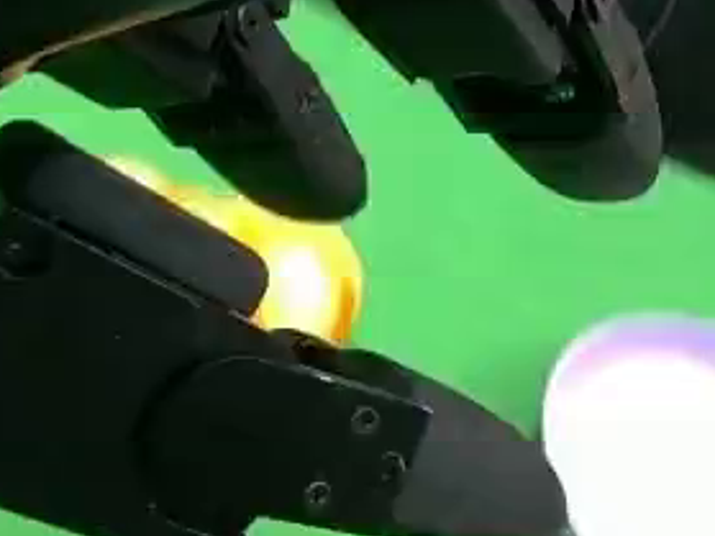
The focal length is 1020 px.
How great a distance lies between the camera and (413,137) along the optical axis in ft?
1.728

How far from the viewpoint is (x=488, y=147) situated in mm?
549

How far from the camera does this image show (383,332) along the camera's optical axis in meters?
0.395

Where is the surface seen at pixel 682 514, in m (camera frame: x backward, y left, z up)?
(-0.359, -0.117, -0.089)

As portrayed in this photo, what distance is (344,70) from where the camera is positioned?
55.4 centimetres

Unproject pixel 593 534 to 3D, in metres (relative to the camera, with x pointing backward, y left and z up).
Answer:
(-0.318, -0.075, -0.084)

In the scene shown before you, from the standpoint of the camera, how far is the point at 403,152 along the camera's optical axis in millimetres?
511

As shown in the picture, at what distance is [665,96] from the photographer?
969 mm

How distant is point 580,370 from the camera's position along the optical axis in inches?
14.92

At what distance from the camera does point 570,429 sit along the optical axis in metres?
0.357

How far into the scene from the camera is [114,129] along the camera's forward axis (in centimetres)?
44.6

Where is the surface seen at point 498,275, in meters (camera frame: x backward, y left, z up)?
(-0.457, -0.064, -0.003)
